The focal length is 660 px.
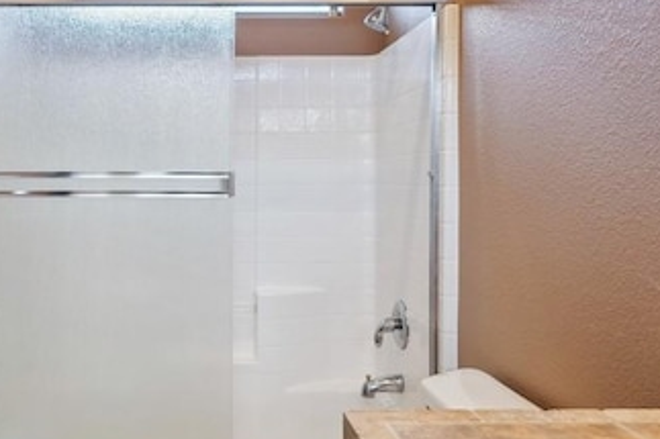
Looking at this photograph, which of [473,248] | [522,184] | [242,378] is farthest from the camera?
[242,378]

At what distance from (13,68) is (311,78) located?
4.29 feet

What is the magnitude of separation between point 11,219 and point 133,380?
0.62 m

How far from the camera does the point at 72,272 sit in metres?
1.93

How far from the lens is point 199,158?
1979 mm

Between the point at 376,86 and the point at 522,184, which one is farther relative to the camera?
the point at 376,86

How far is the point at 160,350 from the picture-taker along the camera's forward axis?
200 centimetres

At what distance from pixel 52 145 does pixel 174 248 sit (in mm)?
491

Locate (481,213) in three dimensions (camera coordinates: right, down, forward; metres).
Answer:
(0.39, -0.02, 1.88)

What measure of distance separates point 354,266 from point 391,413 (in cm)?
182

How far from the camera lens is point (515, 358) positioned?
1687 millimetres

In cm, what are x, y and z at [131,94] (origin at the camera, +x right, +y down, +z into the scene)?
(-61, -38, 193)

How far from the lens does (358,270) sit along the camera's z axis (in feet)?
9.52

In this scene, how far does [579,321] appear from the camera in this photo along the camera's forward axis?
1.40 metres

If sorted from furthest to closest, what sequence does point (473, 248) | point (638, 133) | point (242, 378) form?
point (242, 378) → point (473, 248) → point (638, 133)

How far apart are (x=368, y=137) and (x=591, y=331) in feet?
5.44

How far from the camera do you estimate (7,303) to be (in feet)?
6.20

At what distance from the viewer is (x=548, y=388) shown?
1.53 metres

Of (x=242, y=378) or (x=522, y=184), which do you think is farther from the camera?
(x=242, y=378)

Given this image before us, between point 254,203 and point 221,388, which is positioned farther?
point 254,203

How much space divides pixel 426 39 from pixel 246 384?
154 centimetres

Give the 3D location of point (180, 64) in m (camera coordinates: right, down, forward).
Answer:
(-0.46, -0.48, 1.96)

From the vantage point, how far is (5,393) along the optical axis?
1.91 meters
